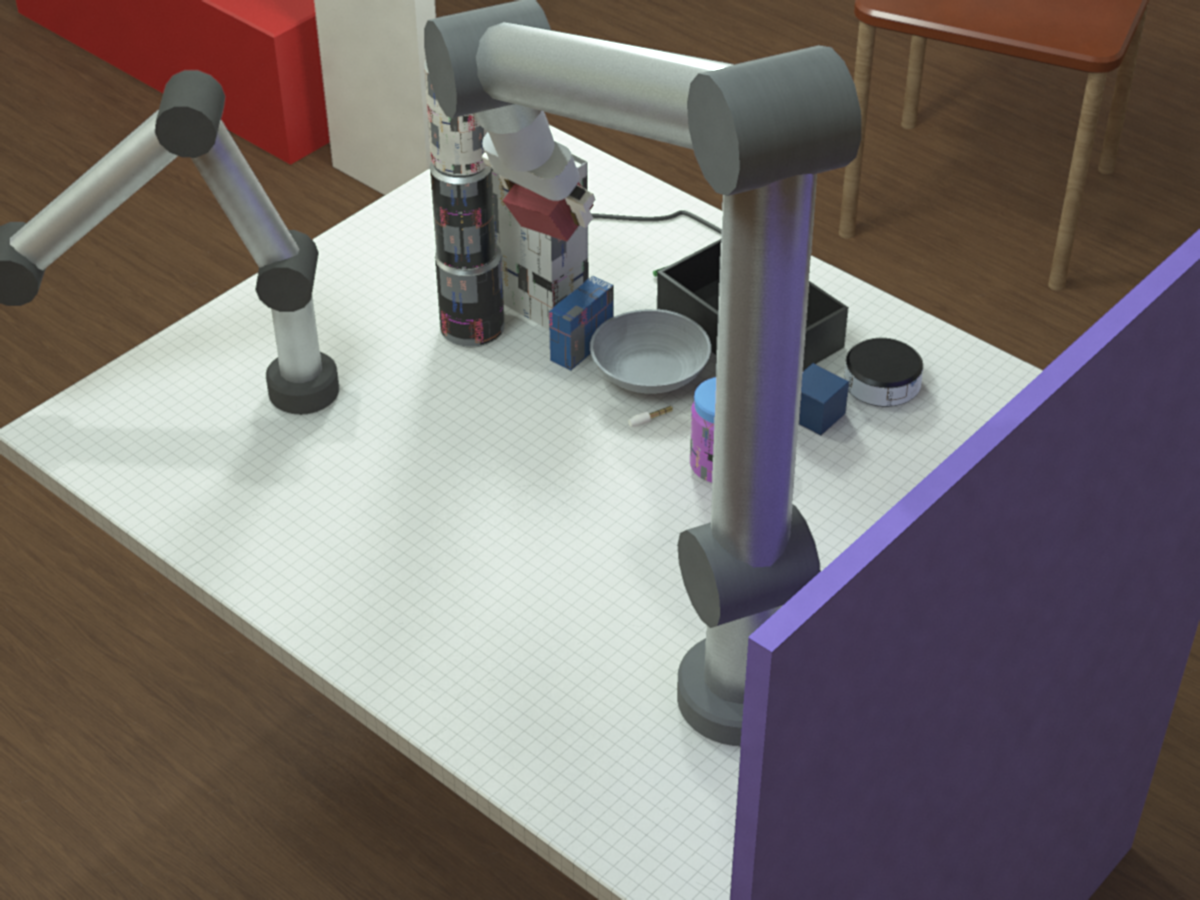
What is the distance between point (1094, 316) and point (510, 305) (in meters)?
1.43

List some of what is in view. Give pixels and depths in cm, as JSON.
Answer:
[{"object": "block", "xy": [822, 399], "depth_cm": 209.3}, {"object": "can", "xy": [883, 372], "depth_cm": 214.4}]

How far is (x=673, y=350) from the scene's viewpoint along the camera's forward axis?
221.7 cm

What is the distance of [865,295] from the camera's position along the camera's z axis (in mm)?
2300

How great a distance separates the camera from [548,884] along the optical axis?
8.221 ft

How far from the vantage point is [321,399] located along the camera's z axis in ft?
7.02

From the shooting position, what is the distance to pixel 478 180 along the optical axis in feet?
6.82

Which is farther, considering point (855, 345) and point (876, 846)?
point (855, 345)

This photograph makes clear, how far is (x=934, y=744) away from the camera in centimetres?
169.8

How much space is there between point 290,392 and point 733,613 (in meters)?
0.66

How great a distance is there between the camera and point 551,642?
1.90 m

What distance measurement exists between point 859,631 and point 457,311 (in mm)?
883

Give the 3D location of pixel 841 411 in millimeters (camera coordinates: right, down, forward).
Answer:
(261, -42, 2134)

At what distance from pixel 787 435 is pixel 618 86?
31.0 centimetres

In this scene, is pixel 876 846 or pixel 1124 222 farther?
pixel 1124 222

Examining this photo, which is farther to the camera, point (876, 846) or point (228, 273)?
point (228, 273)

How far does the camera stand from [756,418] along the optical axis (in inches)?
61.85

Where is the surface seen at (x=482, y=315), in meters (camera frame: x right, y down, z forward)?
(-0.131, -0.150, 2.199)
